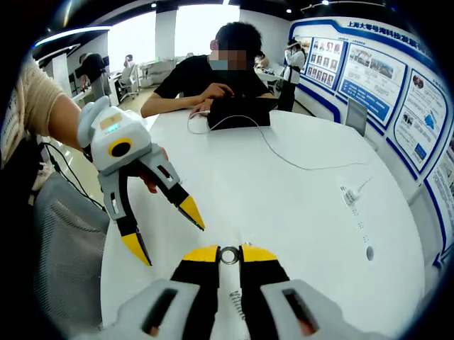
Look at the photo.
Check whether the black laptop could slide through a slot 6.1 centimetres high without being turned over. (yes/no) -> No
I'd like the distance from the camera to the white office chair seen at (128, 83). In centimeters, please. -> 231.7
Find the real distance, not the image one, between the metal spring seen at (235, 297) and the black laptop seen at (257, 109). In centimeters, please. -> 51.7
